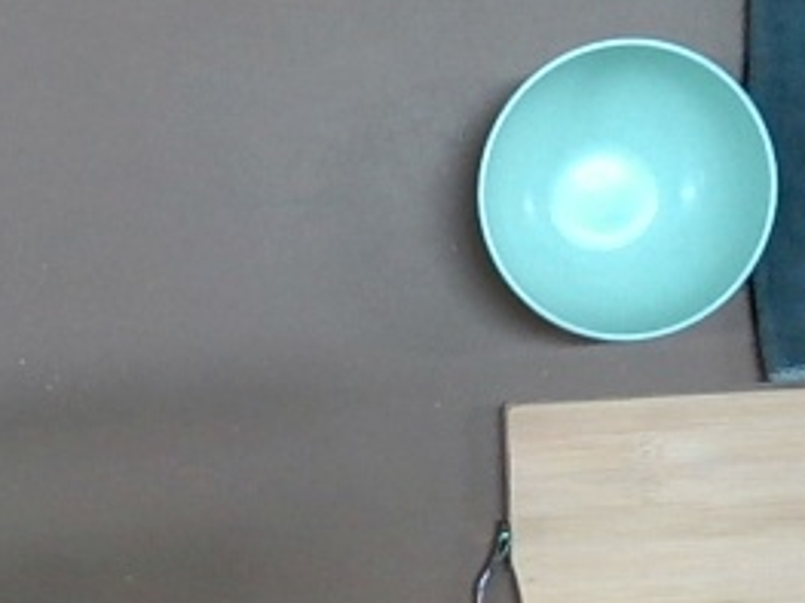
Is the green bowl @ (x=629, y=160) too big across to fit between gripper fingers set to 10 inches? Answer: no
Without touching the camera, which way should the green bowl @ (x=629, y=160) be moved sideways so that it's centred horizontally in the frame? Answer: left
